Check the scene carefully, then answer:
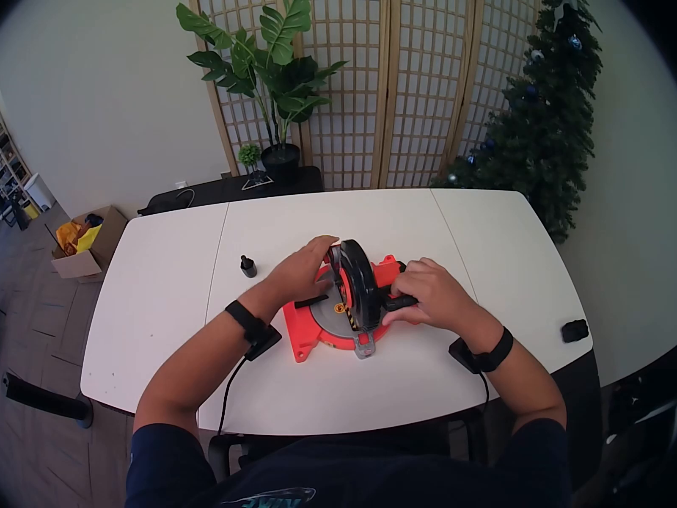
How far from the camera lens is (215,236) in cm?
62.0

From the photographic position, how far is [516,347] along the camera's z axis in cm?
29.8

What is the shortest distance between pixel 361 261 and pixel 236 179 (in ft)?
3.85

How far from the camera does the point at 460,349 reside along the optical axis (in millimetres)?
357

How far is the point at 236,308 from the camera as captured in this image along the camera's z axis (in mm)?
349

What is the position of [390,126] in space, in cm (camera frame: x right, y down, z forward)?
(26.7, -62.9, 115.8)

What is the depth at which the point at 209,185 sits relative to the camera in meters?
1.27

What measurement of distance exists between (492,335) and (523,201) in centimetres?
68.0

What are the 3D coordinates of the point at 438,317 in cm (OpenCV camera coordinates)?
(13.3, 8.3, 31.7)

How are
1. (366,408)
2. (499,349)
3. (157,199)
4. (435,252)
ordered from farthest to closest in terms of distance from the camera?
(157,199) > (435,252) > (366,408) > (499,349)

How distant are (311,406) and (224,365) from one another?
0.659 ft

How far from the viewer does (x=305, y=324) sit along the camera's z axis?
1.489 ft

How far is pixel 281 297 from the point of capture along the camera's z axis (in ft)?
1.25

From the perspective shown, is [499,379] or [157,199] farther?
[157,199]

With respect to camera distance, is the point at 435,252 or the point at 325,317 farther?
the point at 435,252

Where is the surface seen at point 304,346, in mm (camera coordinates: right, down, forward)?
(-58, 165, 440)

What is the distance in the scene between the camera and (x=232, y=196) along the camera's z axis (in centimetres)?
113.7

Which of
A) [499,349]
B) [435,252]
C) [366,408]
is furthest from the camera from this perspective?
[435,252]

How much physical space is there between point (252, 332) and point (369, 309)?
169mm

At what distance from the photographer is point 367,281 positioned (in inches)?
13.42

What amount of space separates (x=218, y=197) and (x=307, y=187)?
0.47 metres

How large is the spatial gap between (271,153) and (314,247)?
2.793 feet

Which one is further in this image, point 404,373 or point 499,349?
point 404,373
